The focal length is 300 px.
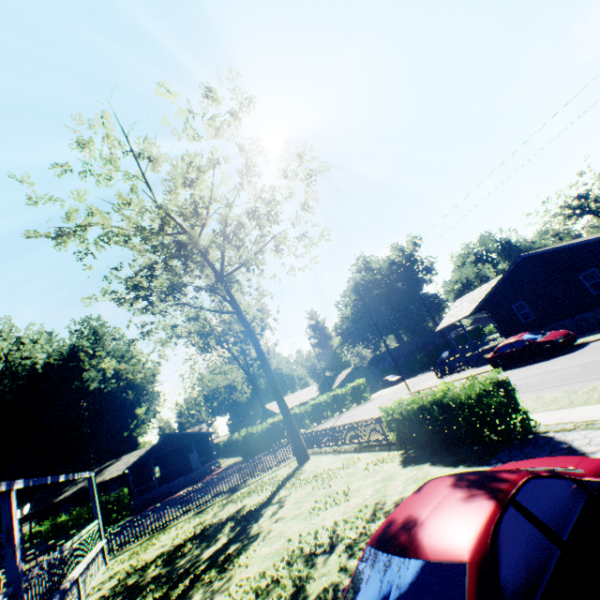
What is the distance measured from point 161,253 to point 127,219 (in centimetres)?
308

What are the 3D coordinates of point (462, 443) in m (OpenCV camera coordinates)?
(5.17, 4.58, 9.54)

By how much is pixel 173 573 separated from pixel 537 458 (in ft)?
37.3

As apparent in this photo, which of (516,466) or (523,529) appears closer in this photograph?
(523,529)

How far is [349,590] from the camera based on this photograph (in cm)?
309

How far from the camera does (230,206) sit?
17.5m

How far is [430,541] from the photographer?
112 inches

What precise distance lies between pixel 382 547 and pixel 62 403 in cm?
6284

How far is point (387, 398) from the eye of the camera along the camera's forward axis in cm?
3325

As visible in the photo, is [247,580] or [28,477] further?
[28,477]

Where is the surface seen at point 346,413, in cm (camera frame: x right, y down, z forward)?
(579, 1421, 3744)

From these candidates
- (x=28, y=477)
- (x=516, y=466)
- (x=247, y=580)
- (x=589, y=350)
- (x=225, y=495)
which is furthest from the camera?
(x=225, y=495)

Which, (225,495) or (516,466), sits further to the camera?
(225,495)

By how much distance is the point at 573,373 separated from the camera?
40.2ft

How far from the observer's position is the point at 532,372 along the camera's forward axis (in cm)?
1547

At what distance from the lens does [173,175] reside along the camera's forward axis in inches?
777

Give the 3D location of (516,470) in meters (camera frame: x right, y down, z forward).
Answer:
(2.62, 2.06, 3.64)

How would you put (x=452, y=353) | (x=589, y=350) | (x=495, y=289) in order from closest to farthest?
(x=589, y=350) → (x=495, y=289) → (x=452, y=353)

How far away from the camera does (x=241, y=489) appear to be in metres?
18.8

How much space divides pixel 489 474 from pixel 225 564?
28.9 ft

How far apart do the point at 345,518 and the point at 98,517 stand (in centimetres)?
1470

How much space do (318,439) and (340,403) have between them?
22553mm

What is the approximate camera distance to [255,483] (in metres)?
18.9
